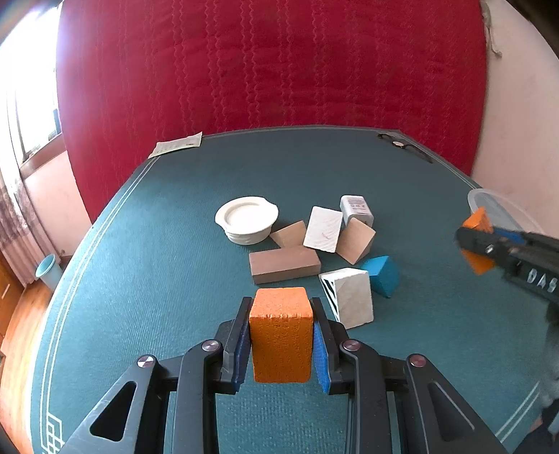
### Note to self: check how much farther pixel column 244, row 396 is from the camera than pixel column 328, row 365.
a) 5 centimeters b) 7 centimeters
a

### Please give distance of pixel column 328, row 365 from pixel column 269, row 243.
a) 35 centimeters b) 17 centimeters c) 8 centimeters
b

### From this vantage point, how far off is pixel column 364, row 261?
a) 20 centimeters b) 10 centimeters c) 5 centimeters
a

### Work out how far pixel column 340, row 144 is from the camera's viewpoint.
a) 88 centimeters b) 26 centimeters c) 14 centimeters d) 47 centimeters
d

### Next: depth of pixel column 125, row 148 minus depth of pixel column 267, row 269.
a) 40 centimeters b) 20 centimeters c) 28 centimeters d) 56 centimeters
a

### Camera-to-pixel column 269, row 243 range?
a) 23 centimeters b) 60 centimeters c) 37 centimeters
a

